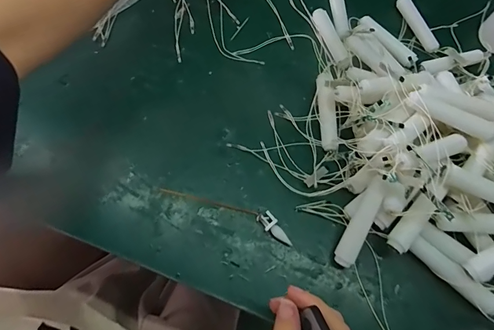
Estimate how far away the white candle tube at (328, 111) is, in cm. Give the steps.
Opposite edges: (323, 71), (330, 151)
True size ~ 8.9 cm
Apparent size = sqrt((330 - 323)**2 + (151 - 71)**2) = 80 px
Focal length ~ 350 px
Depth = focal length * true size / apparent size = 350 * 8.9 / 80 = 38.9 cm
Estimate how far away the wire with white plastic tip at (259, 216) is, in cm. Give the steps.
Opposite edges: (161, 188), (292, 243)
True size ~ 14.1 cm
Apparent size = sqrt((292 - 161)**2 + (243 - 188)**2) = 142 px
Depth = focal length * true size / apparent size = 350 * 14.1 / 142 = 34.8 cm
